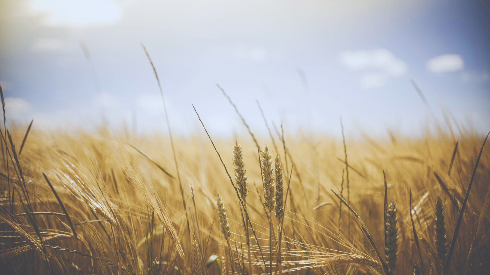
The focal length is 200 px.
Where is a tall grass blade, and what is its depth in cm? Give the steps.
Pixel: (61, 206)
Edge pixels: (43, 173), (78, 238)
Span in pixels = sqrt((78 - 43)^2 + (238 - 173)^2) = 74 px
Physical span: about 10.0 cm
Distance = focal length * physical span / span in pixels = 200 * 10.0 / 74 = 27.0 cm
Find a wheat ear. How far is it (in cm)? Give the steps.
Pixel: (391, 237)
Edge pixels: (391, 202), (391, 271)
Span in pixels = 271 - 202 = 69 px
Physical span: about 8.9 cm
Distance = focal length * physical span / span in pixels = 200 * 8.9 / 69 = 25.8 cm
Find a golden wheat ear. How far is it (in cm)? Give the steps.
Pixel: (279, 190)
Edge pixels: (278, 154), (280, 223)
Span in pixels = sqrt((280 - 278)^2 + (223 - 154)^2) = 69 px
Physical span: about 8.8 cm
Distance = focal length * physical span / span in pixels = 200 * 8.8 / 69 = 25.5 cm
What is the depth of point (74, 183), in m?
0.34
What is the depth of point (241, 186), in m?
0.25
